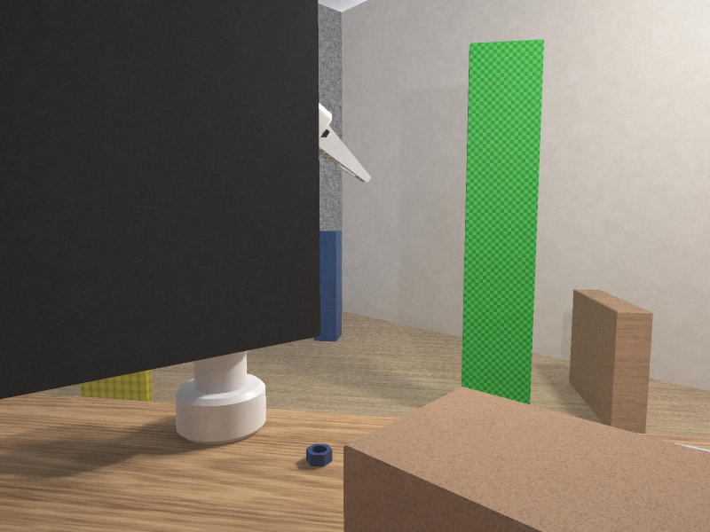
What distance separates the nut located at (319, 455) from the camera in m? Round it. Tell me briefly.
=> Roughly 0.33 meters from the viewpoint.
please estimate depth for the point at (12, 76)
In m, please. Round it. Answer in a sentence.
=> Its depth is about 0.18 meters.
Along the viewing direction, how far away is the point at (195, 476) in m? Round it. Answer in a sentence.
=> It's about 0.31 meters away.
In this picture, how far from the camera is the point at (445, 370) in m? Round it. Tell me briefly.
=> Depth: 2.59 meters.
